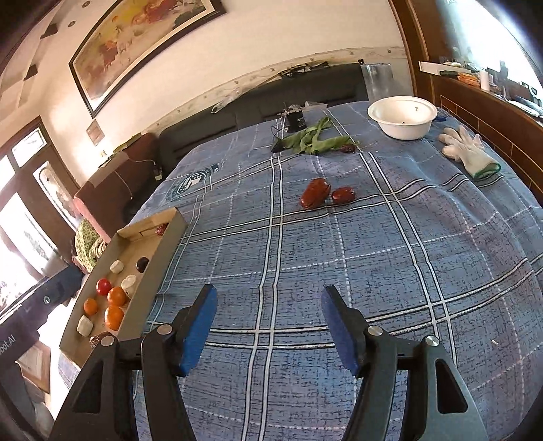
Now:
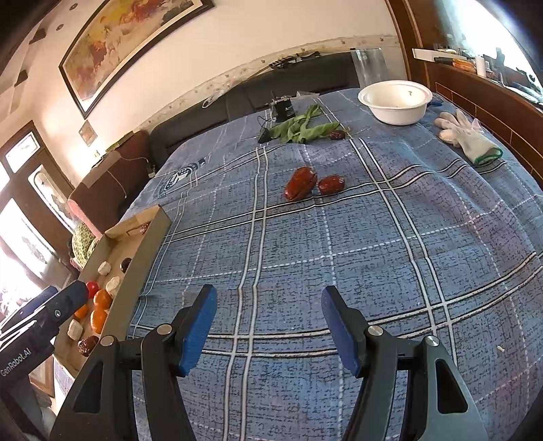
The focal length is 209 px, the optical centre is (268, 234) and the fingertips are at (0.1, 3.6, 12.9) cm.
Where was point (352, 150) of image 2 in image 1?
[362, 163]
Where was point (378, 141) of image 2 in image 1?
[386, 156]
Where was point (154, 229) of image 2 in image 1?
[172, 231]
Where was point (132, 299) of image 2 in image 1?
[150, 297]
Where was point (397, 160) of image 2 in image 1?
[403, 174]
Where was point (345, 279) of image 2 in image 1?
[356, 279]
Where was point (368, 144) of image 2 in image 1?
[376, 158]
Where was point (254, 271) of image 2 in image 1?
[273, 272]
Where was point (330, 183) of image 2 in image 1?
[343, 194]
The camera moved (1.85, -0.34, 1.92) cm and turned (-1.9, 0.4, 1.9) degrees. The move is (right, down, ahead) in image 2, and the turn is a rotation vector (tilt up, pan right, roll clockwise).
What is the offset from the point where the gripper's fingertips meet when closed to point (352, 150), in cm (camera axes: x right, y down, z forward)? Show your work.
Match in image 1: (362, 163)
Lens distortion: too large to triangulate
Depth by eye: about 25.7 cm
Right of the camera: about 11.7 cm
Down from the camera: about -11.7 cm
Offset = (right, down, depth) - fingertips = (11.7, -11.7, 25.7) - (0.1, 3.6, 12.9) = (11.6, -15.3, 12.8) cm
Between the fingers? no
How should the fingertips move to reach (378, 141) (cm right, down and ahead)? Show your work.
Match in image 1: (386, 156)
Lens distortion: too large to triangulate
Depth by eye: about 24.2 cm
Right of the camera: about 15.5 cm
Down from the camera: about -12.9 cm
Offset = (right, down, depth) - fingertips = (15.5, -12.9, 24.2) - (0.1, 3.6, 12.9) = (15.4, -16.5, 11.3) cm
Between the fingers? no
